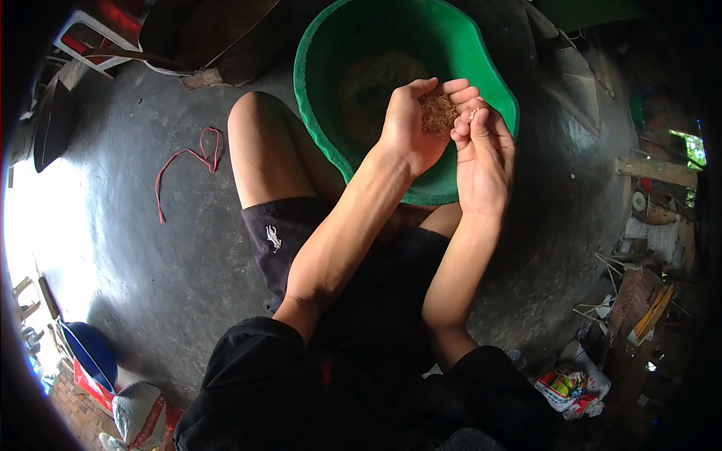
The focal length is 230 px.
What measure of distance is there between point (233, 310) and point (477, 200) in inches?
26.16

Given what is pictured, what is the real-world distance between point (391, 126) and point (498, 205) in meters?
0.14

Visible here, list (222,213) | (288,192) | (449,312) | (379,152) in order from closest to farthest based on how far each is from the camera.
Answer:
(379,152) < (449,312) < (288,192) < (222,213)

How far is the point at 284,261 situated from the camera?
352mm

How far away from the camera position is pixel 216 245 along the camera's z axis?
0.52 metres

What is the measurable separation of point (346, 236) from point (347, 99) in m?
0.36

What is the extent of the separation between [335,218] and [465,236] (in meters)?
0.16

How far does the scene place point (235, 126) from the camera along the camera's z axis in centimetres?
32.5

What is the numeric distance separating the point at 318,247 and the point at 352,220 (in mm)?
57

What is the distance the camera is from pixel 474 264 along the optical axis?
0.884 feet

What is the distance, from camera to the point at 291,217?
1.172 ft

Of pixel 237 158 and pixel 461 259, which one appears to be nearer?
pixel 461 259

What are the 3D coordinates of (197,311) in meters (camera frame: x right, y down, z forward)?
(-0.497, 0.268, 0.550)

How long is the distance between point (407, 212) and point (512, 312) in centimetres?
76.0

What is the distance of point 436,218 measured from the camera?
477mm

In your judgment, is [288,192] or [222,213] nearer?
[288,192]

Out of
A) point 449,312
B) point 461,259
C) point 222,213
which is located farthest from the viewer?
point 222,213

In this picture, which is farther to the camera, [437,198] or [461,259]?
[437,198]

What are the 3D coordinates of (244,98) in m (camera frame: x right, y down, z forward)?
(-0.196, -0.215, 0.316)

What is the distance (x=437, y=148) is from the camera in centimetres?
24.5

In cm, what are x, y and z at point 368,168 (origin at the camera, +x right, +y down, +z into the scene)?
(1.0, -5.9, 23.9)

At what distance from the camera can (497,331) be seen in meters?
0.80

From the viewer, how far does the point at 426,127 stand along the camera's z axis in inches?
9.47
